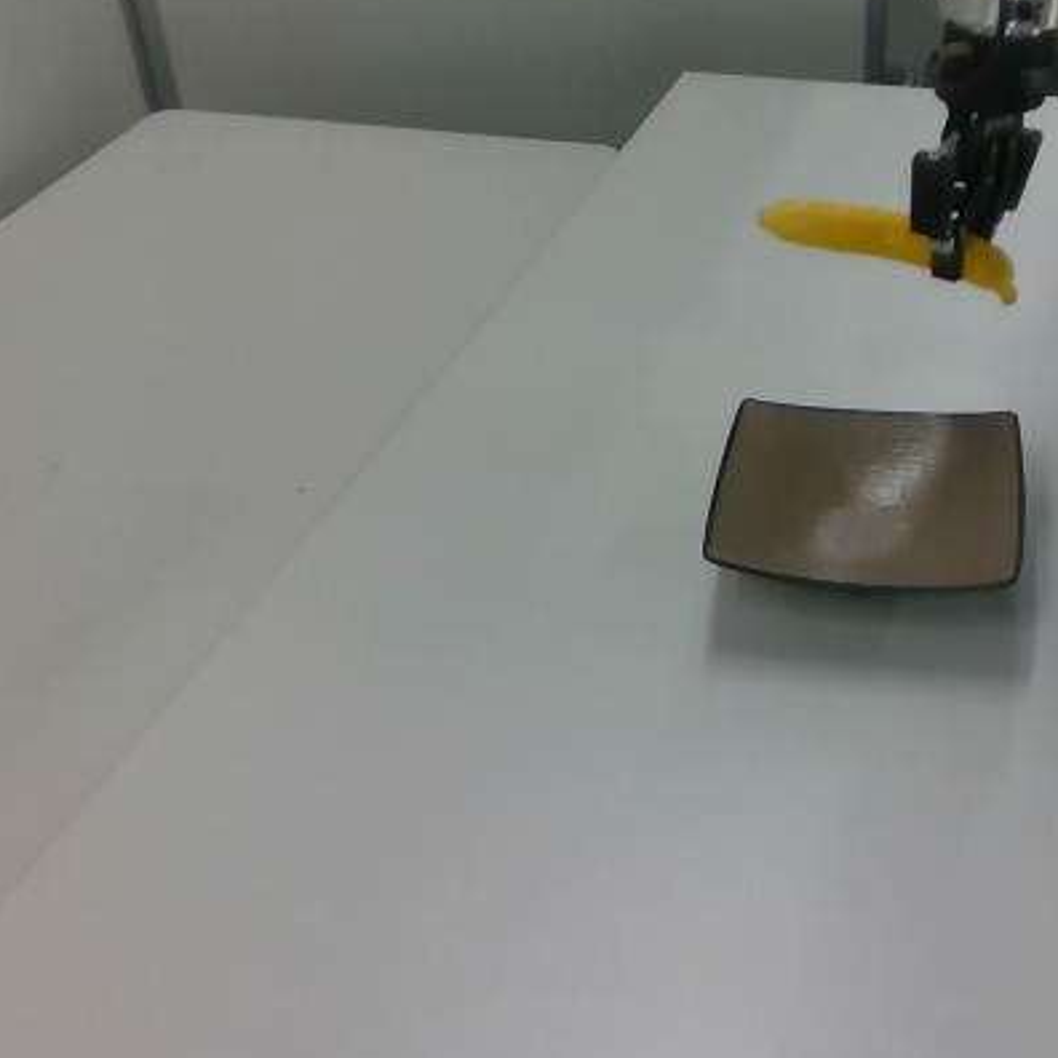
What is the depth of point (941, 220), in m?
1.12
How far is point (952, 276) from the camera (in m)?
1.16
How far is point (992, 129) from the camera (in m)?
1.12
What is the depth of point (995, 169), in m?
1.15
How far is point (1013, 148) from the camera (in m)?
1.14
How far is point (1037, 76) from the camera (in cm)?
109.1
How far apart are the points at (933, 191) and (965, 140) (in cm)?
3.9
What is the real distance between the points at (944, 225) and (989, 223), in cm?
7.2
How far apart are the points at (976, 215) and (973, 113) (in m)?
0.10
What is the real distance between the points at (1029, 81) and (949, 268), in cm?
14.0
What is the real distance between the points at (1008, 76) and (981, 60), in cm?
2.1
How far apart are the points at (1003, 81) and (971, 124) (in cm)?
3.5
